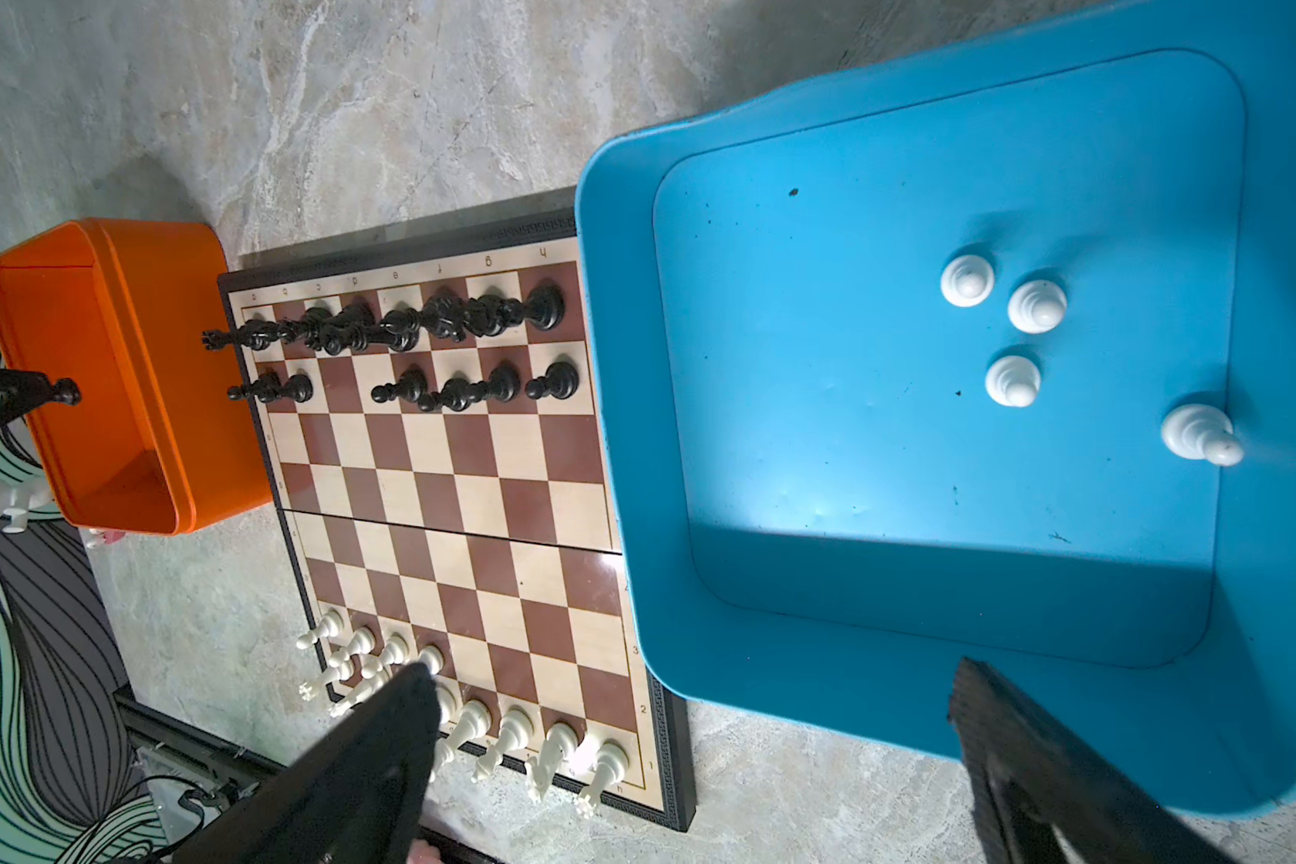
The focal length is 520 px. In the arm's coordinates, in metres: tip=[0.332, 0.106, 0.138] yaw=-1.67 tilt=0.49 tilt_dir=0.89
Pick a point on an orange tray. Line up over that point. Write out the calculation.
Orange tray: pixel (139, 277)
Going straight down, the gripper lands at: (815, 463)
Gap right in the image ≈ -0.386 m
Gap up in the image ≈ 0.069 m
Image right, in the arm's axes = (cos(yaw), sin(yaw)) = (cos(-1.67), sin(-1.67)) = (-0.099, -0.995)
Image up, in the arm's axes = (-sin(yaw), cos(yaw)) = (0.995, -0.099)
Move = gap right · image right + gap up · image up = -0.386 · (-0.099, -0.995) + 0.069 · (0.995, -0.099) = (0.107, 0.377) m
Target = tip + move = (0.332, 0.106) + (0.107, 0.377) = (0.439, 0.483) m
Distance to move = √(0.107² + 0.377²) = 0.392 m
Lined up to begin with (within 0.02 m)? 0.392 ≥ 0.02, so no
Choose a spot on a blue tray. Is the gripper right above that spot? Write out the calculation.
Blue tray: pixel (1157, 148)
Going straight down, the gripper lands at: (815, 463)
Gap right in the image ≈ 0.093 m
Gap up in the image ≈ 0.103 m
Image right, in the arm's axes = (cos(yaw), sin(yaw)) = (cos(-1.67), sin(-1.67)) = (-0.099, -0.995)
Image up, in the arm's axes = (-sin(yaw), cos(yaw)) = (0.995, -0.099)
Move = gap right · image right + gap up · image up = 0.093 · (-0.099, -0.995) + 0.103 · (0.995, -0.099) = (0.093, -0.103) m
Target = tip + move = (0.332, 0.106) + (0.093, -0.103) = (0.425, 0.003) m
Distance to move = √(0.093² + (-0.103)²) = 0.139 m
Lined up (within 0.02 m)? 0.139 ≥ 0.02, so no
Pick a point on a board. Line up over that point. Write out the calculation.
Board: pixel (447, 514)
Going straight down, the gripper lands at: (815, 463)
Gap right in the image ≈ -0.194 m
Gap up in the image ≈ -0.050 m
Image right, in the arm's axes = (cos(yaw), sin(yaw)) = (cos(-1.67), sin(-1.67)) = (-0.099, -0.995)
Image up, in the arm's axes = (-sin(yaw), cos(yaw)) = (0.995, -0.099)
Move = gap right · image right + gap up · image up = -0.194 · (-0.099, -0.995) + (-0.050) · (0.995, -0.099) = (-0.031, 0.198) m
Target = tip + move = (0.332, 0.106) + (-0.031, 0.198) = (0.301, 0.304) m
Distance to move = √((-0.031)² + 0.198²) = 0.200 m
Lined up to begin with (within 0.02 m)? 0.200 ≥ 0.02, so no
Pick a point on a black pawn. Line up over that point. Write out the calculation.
Black pawn: pixel (555, 383)
Going straight down, the gripper lands at: (815, 463)
Gap right in the image ≈ -0.107 m
Gap up in the image ≈ 0.027 m
Image right, in the arm's axes = (cos(yaw), sin(yaw)) = (cos(-1.67), sin(-1.67)) = (-0.099, -0.995)
Image up, in the arm's axes = (-sin(yaw), cos(yaw)) = (0.995, -0.099)
Move = gap right · image right + gap up · image up = -0.107 · (-0.099, -0.995) + 0.027 · (0.995, -0.099) = (0.037, 0.104) m
Target = tip + move = (0.332, 0.106) + (0.037, 0.104) = (0.369, 0.210) m
Distance to move = √(0.037² + 0.104²) = 0.110 m
Lined up to begin with (within 0.02 m)? 0.110 ≥ 0.02, so no
